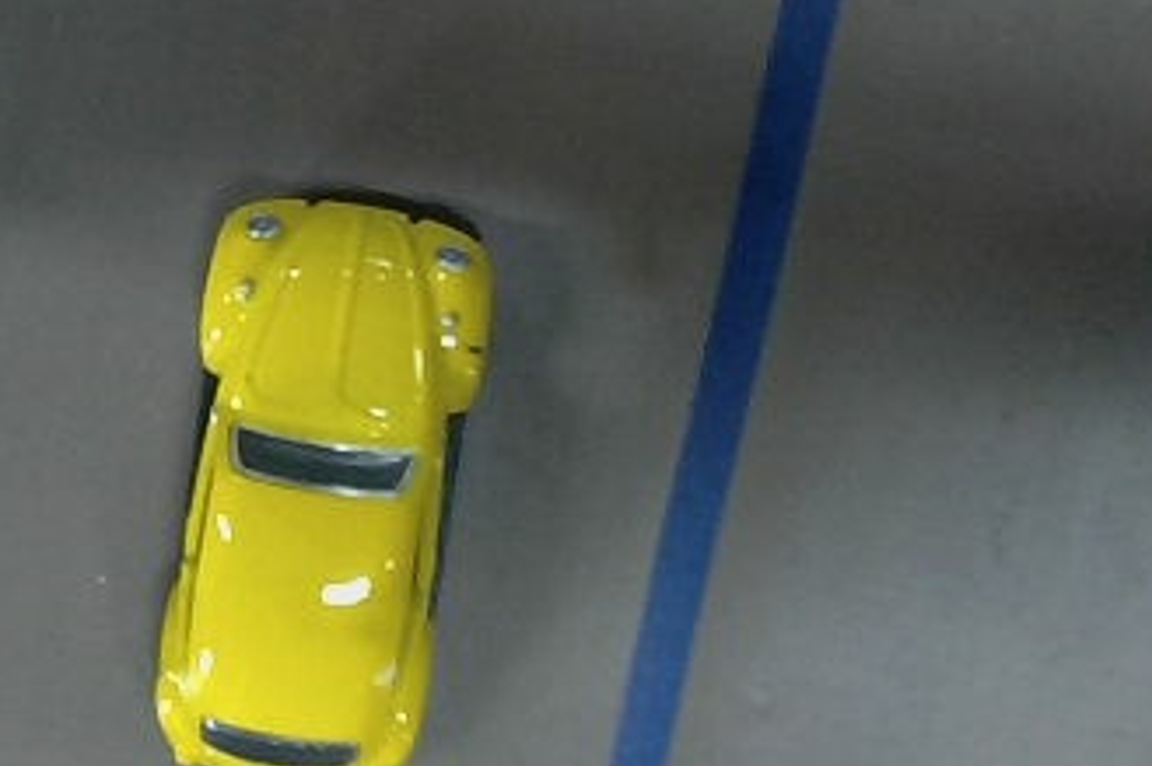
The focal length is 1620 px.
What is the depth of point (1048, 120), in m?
0.278
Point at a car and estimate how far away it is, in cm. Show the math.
Pixel: (348, 302)
Edge pixels: (189, 485), (446, 516)
Size in the image = √((446 - 189)² + (516 - 485)²) = 259 px
True size ≈ 4.3 cm
Depth = focal length × true size / size in the image = 1620 × 4.3 / 259 = 26.9 cm
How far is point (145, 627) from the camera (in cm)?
29.8
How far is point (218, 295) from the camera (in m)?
0.268
